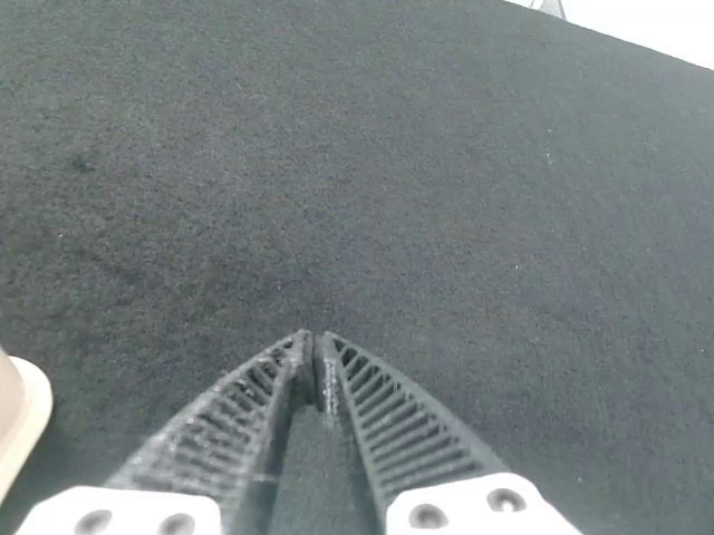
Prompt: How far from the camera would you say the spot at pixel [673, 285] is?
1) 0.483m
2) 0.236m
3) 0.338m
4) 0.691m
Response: 2

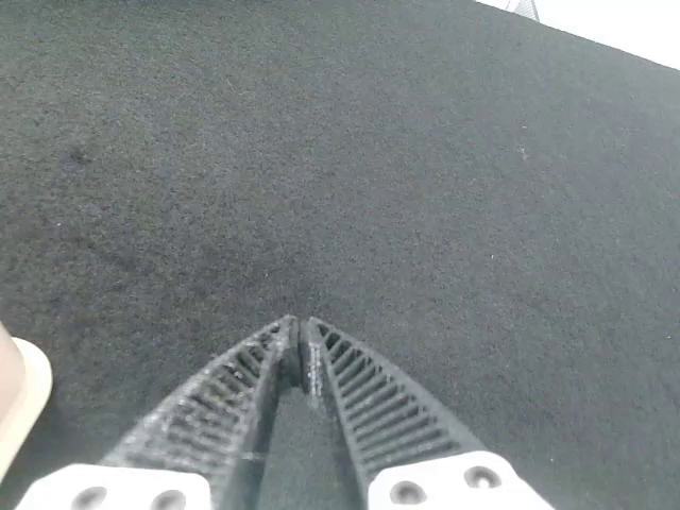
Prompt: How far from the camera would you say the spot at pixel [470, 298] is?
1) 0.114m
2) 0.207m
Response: 2

